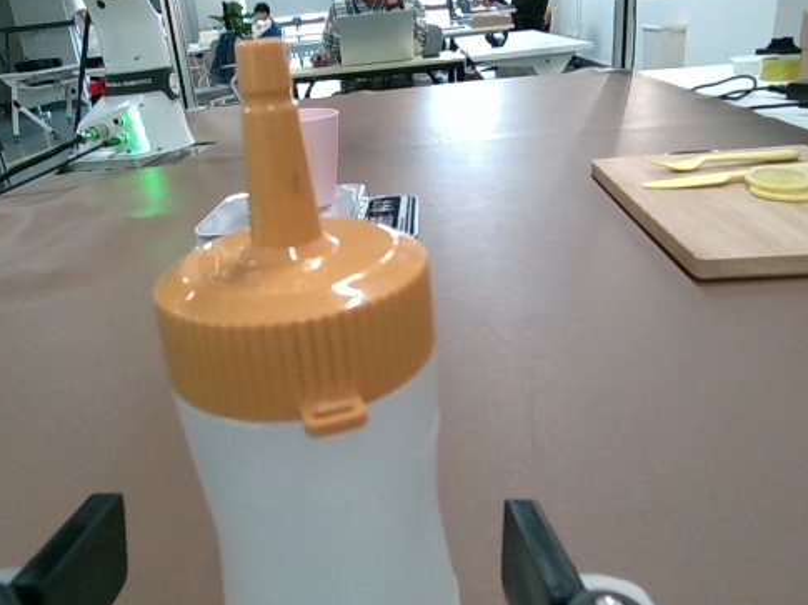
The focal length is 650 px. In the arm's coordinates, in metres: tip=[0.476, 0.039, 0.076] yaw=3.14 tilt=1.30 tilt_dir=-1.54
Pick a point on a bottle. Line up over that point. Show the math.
Bottle: pixel (312, 492)
Where the gripper would land: below the picture
Gap right in the picture: about 0.007 m
Gap up in the picture: about -0.041 m (as if seen from straight overhead; perspective puts the point's pixel above the landing spot)
Picture right, in the arm's axes = (cos(yaw), sin(yaw)) = (cos(3.14), sin(3.14)) = (-1.000, 0.002)
Picture up, in the arm's axes = (-sin(yaw), cos(yaw)) = (-0.002, -1.000)
Move = gap right * picture right + gap up * picture up = 0.007 * (-1.000, 0.002) + (-0.041) * (-0.002, -1.000) = (-0.007, 0.041) m
Target = tip + move = (0.476, 0.039) + (-0.007, 0.041) = (0.469, 0.080) m
Distance to move = sqrt((-0.007)^2 + 0.041^2) = 0.042 m
Lined up to begin with (within 0.02 m)? 0.042 >= 0.02, so no
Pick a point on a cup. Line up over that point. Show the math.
Cup: pixel (322, 150)
Where the gripper would land: below the picture
Gap right in the picture: about -0.019 m
Gap up in the picture: about 0.440 m
Picture right, in the arm's axes = (cos(yaw), sin(yaw)) = (cos(3.14), sin(3.14)) = (-1.000, 0.002)
Picture up, in the arm's axes = (-sin(yaw), cos(yaw)) = (-0.002, -1.000)
Move = gap right * picture right + gap up * picture up = -0.019 * (-1.000, 0.002) + 0.440 * (-0.002, -1.000) = (0.018, -0.440) m
Target = tip + move = (0.476, 0.039) + (0.018, -0.440) = (0.494, -0.401) m
Distance to move = sqrt(0.018^2 + (-0.440)^2) = 0.440 m
Lined up to begin with (within 0.02 m)? 0.440 >= 0.02, so no
